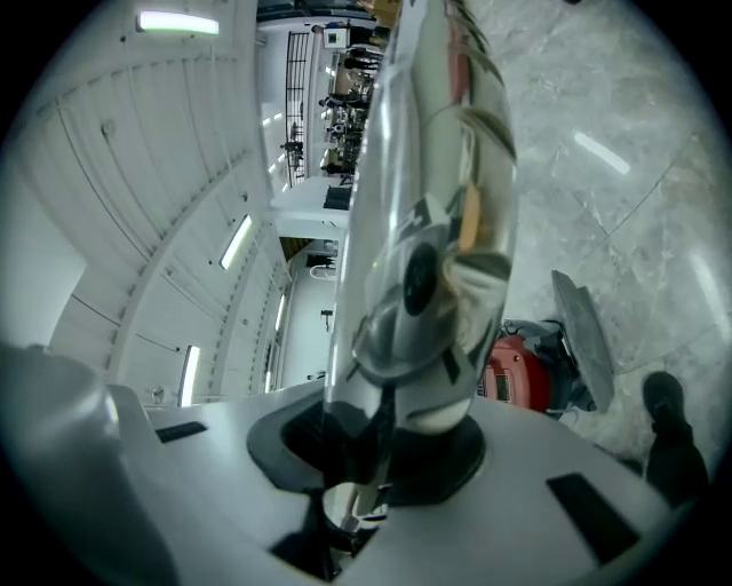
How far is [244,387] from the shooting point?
10.848 feet

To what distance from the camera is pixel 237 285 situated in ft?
10.19

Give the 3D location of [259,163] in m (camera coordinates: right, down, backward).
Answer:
(-2.359, -2.844, -2.912)

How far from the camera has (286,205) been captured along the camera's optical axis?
4.04m

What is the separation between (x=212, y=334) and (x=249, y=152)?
3500 millimetres

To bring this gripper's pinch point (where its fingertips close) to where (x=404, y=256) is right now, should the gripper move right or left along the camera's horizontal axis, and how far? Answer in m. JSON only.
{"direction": "right", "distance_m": 0.020}

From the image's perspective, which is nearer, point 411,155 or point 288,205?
point 411,155

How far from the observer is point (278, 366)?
451.6cm

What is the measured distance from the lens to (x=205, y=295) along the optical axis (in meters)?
2.16

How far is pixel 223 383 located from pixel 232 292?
1.74 m

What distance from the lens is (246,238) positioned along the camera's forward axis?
10.643 ft

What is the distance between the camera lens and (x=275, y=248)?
4797mm

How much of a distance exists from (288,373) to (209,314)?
3010 millimetres

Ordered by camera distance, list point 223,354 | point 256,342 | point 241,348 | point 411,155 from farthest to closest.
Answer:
1. point 256,342
2. point 241,348
3. point 223,354
4. point 411,155

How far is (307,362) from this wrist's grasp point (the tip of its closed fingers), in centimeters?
539.7

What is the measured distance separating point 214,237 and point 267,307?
2854 mm

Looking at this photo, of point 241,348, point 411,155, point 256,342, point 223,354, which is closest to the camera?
point 411,155

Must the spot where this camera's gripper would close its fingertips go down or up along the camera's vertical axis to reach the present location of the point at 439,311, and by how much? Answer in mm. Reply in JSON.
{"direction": "up", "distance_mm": 46}

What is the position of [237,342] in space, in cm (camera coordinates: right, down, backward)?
(-279.3, 108.0, -316.4)

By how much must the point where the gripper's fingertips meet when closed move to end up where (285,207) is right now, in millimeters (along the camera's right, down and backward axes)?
(-2088, -2245, -3863)

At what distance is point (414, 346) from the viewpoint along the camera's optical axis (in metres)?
0.06

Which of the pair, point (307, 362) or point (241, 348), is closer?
point (241, 348)

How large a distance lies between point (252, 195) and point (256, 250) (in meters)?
1.25

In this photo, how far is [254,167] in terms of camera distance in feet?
9.21

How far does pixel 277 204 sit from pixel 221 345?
361.7 cm

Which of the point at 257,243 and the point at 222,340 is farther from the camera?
the point at 257,243

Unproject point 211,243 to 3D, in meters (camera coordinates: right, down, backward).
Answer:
(-2.480, -0.791, -2.159)
